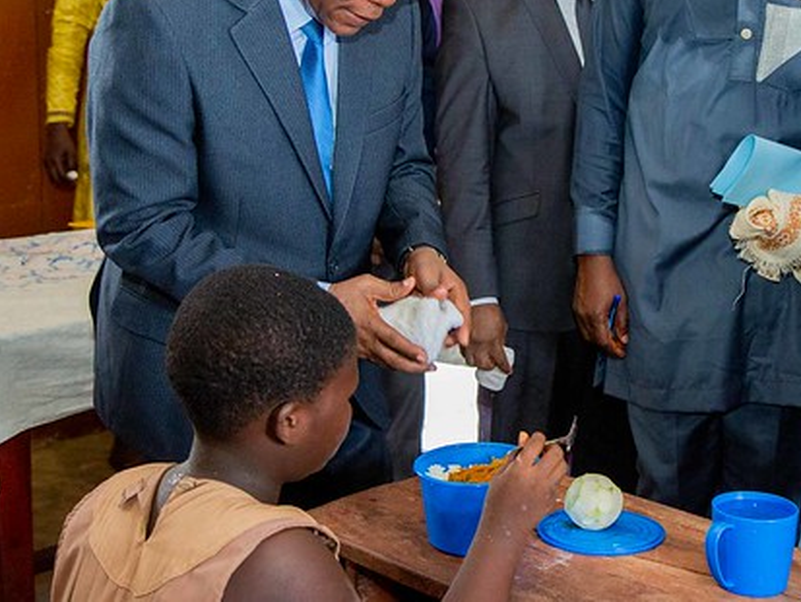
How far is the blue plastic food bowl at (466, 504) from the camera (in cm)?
190.4
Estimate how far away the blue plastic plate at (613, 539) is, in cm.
193.1
